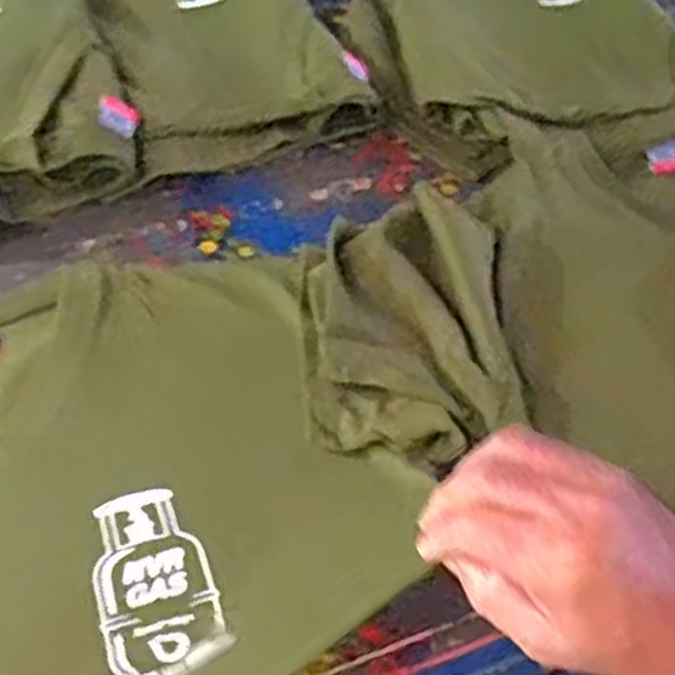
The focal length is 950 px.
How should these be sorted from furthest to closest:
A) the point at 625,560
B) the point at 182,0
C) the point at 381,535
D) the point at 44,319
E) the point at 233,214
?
the point at 182,0
the point at 233,214
the point at 44,319
the point at 381,535
the point at 625,560

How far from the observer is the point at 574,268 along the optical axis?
0.730 meters

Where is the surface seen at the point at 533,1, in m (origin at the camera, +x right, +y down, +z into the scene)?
(0.187, -0.319, 0.922)

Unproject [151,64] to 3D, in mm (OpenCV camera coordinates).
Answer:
(-155, -226, 820)

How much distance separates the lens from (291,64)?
807 mm

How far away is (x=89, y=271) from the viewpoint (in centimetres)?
68.4

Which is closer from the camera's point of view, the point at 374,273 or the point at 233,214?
the point at 374,273

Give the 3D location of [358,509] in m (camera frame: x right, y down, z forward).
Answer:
(0.014, 0.110, 0.603)

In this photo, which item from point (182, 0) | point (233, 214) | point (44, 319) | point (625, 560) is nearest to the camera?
point (625, 560)

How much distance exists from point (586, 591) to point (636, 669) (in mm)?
45

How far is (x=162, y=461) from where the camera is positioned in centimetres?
62.0

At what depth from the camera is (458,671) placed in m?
0.530

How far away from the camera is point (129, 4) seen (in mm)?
869

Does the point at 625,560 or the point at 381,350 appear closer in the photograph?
the point at 625,560

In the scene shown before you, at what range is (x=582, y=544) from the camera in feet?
1.291

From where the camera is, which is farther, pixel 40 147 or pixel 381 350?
pixel 40 147

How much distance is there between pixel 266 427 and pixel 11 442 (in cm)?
16.1

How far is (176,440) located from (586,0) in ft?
1.964

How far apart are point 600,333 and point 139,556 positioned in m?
0.373

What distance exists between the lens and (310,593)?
1.932 feet

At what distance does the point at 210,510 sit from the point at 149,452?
0.055 metres

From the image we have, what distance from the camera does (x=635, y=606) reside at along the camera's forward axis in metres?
0.394

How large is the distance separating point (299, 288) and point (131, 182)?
155 mm
